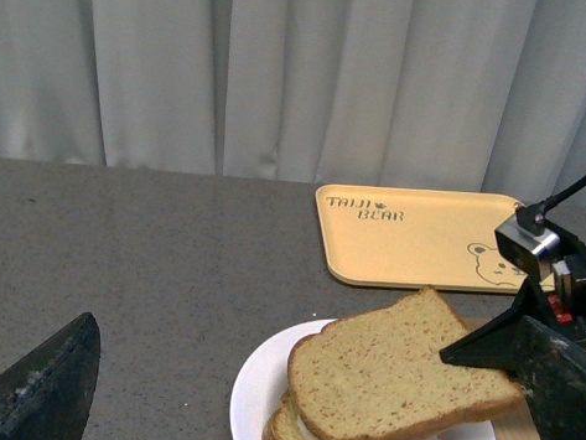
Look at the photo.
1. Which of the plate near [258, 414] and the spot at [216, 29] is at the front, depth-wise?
plate near [258, 414]
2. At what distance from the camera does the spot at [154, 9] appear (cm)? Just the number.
64.1
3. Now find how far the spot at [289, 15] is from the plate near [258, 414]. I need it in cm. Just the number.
50.3
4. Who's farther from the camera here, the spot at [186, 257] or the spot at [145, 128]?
spot at [145, 128]
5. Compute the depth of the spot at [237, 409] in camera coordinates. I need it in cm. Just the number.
36.4
